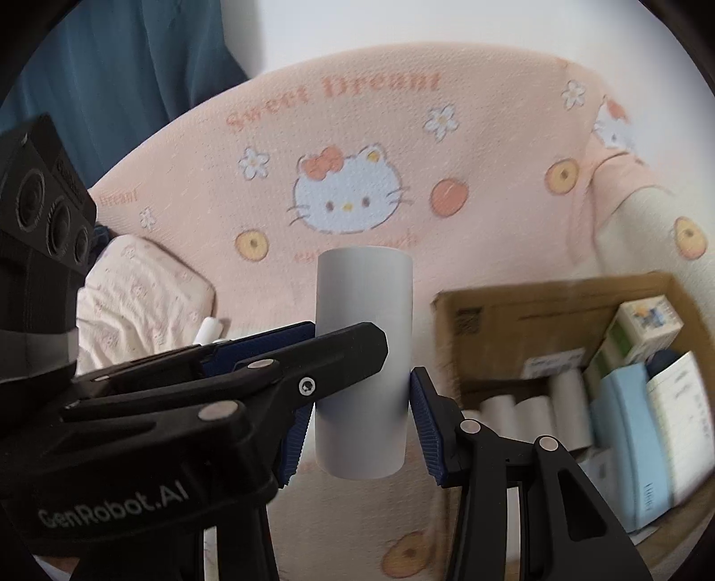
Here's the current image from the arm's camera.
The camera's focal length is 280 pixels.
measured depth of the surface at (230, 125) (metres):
0.353
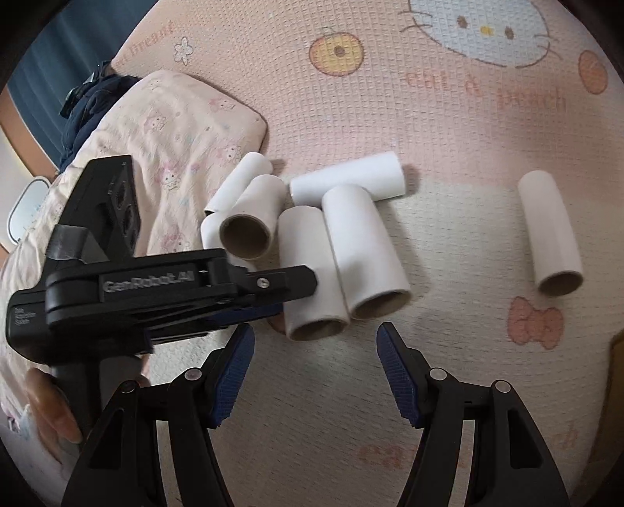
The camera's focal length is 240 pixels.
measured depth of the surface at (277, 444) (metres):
0.136
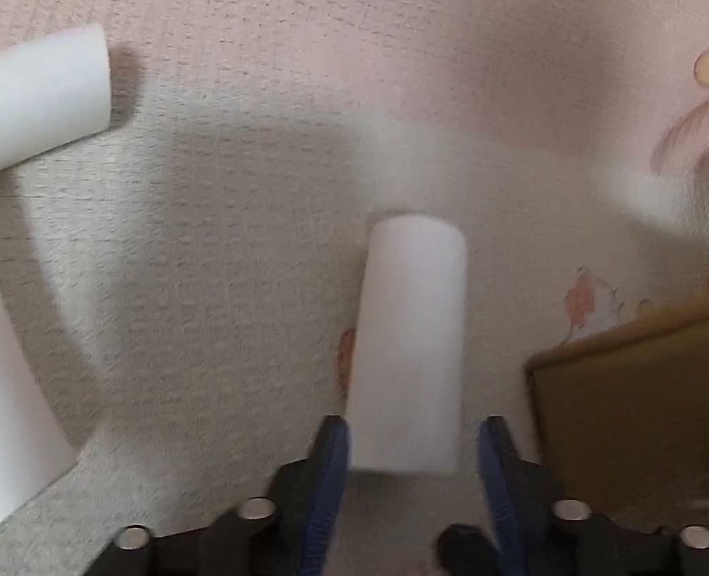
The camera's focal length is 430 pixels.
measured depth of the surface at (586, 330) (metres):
0.279
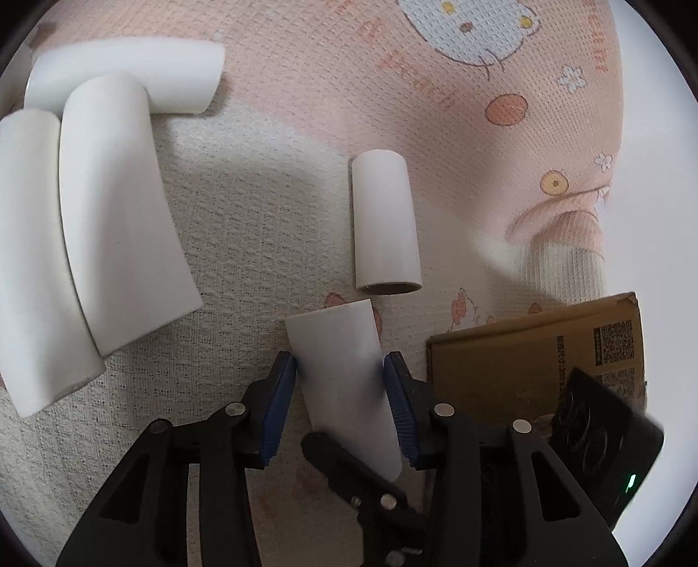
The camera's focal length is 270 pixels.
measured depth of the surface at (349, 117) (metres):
0.197
